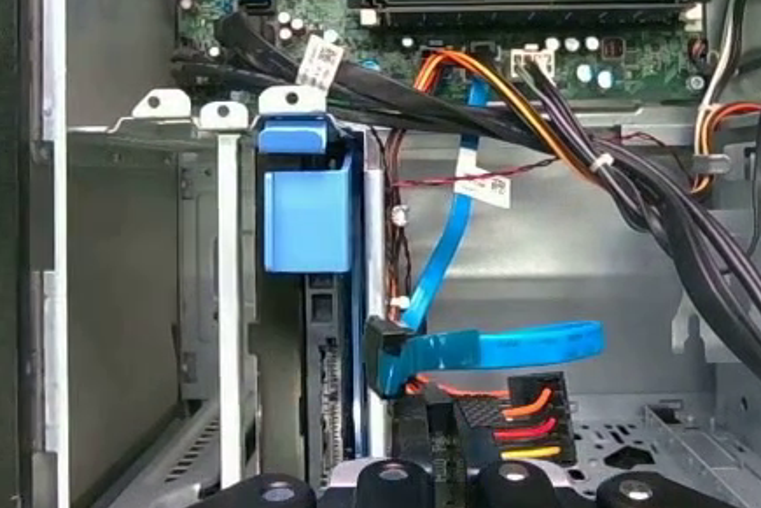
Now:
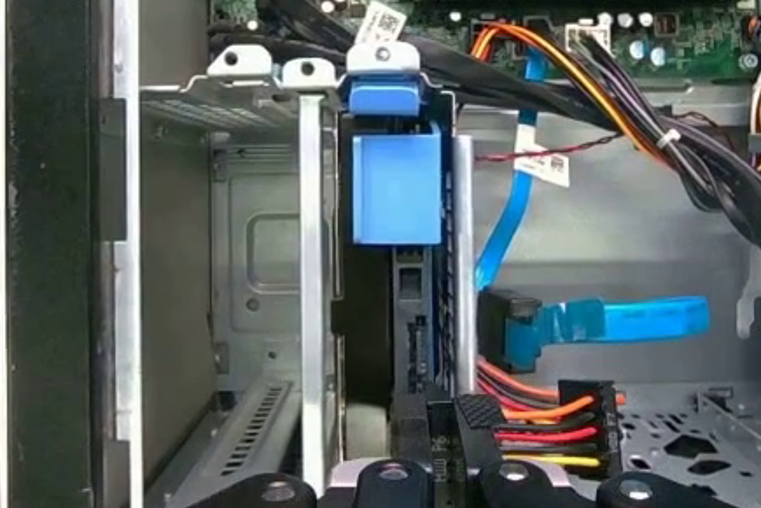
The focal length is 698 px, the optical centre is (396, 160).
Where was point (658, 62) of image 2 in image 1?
[606, 84]
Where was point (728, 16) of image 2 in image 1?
[676, 39]
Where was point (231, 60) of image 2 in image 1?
[154, 103]
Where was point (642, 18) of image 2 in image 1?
[589, 42]
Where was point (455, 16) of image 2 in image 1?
[407, 42]
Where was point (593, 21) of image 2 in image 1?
[539, 47]
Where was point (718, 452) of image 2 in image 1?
[655, 464]
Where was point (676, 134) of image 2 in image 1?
[609, 157]
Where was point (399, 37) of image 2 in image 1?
[338, 69]
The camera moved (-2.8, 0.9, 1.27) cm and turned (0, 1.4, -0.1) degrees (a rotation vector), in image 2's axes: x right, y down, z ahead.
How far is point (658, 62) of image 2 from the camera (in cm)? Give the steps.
In image 1: (606, 84)
Lens distortion: small
Corrected for the turn = (606, 84) rotated by (0, -1.4, 0.1) degrees = (588, 85)
Disparity in x = 588 - 658 = -70 px
Pixels from centre = 588 - 396 = 192 px
Depth = (focal length · move right - pixels from centre · move ahead) / disparity = (698 · (-2.8) - 192 · 1.27) / (-70) = (-1954.4 - 243.84) / (-70) = -2198.24 / (-70) = 31.4 cm
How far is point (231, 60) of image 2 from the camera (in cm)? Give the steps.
In image 1: (154, 103)
Lens distortion: small
Corrected for the turn = (154, 103) rotated by (0, -1.4, 0.1) degrees = (135, 102)
Disparity in x = 135 - 231 = -96 px
Pixels from centre = 135 - 396 = -261 px
Depth = (focal length · move right - pixels from centre · move ahead) / disparity = (698 · (-2.8) - (-261) · 1.27) / (-96) = (-1954.4 - (-331.47)) / (-96) = -1622.93 / (-96) = 16.9 cm
